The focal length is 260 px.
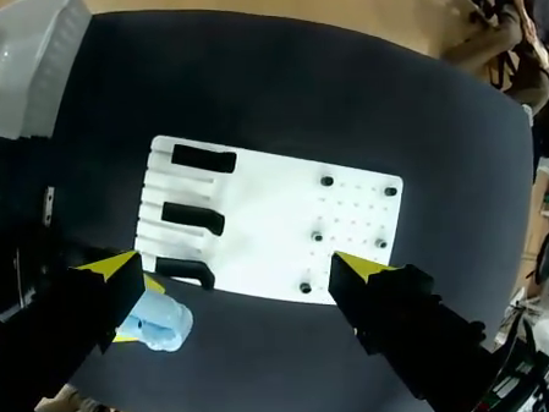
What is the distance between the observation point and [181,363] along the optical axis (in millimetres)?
288

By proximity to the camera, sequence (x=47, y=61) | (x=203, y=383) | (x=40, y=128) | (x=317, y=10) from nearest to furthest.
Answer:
(x=47, y=61), (x=40, y=128), (x=203, y=383), (x=317, y=10)

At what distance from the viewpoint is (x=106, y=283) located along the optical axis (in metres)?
0.076

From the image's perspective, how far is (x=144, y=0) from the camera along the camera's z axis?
93.0 cm

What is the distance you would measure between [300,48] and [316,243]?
0.767 ft

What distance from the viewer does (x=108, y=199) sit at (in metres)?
0.269

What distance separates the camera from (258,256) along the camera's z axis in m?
0.279

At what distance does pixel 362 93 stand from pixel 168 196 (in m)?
0.259

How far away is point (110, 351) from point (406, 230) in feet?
1.434

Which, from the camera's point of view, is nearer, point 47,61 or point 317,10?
point 47,61

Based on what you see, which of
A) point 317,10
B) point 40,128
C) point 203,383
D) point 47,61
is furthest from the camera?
point 317,10

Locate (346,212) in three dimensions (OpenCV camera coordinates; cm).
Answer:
(8.0, 0.8, 28.3)

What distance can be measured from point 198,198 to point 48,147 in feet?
0.812

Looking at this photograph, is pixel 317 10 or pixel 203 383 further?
pixel 317 10

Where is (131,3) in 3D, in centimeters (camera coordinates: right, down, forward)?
(-76.8, -108.9, 92.3)

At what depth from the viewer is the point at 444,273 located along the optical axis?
0.304 meters

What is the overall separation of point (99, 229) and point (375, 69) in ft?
1.336

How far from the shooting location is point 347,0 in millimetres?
997

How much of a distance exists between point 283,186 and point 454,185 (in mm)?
243

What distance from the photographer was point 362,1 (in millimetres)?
1000

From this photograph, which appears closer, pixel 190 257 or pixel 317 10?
pixel 190 257

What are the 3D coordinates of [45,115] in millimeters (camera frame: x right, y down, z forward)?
(-308, -110, 232)

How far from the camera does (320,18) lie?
3.280ft
